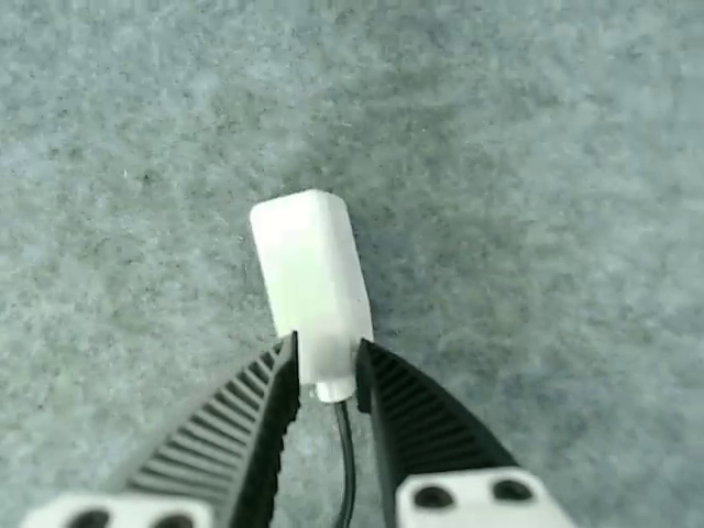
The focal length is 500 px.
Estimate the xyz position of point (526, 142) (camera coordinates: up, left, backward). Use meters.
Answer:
(0.038, -0.055, -0.156)

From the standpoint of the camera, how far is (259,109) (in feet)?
0.510

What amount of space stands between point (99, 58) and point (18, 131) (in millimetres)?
34

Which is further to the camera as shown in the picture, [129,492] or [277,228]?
[277,228]

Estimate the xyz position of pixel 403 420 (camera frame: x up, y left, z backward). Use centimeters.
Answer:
(-3.0, -1.0, -9.7)

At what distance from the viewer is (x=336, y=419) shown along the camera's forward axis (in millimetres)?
153

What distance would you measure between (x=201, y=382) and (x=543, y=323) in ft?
0.351

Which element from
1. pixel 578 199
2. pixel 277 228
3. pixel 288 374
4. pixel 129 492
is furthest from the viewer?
pixel 578 199

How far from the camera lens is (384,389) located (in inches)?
4.25

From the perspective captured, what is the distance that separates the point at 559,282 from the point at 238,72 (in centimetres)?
11.9

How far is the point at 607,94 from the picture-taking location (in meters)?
0.156

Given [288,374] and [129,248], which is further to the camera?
[129,248]

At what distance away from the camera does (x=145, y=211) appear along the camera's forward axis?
0.155m

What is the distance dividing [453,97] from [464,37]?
1.9cm

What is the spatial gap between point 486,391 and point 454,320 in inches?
0.93

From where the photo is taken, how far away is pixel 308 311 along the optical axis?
13.4 cm

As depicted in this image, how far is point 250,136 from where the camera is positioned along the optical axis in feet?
0.510

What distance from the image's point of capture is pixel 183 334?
15.4 cm

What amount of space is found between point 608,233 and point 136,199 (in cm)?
14.7

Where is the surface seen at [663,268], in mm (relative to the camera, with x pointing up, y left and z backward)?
(-1, -96, -154)

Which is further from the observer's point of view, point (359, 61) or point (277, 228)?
point (359, 61)

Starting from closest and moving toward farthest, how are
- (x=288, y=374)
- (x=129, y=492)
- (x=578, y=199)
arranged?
(x=129, y=492), (x=288, y=374), (x=578, y=199)

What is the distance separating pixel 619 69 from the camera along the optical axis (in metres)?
0.156
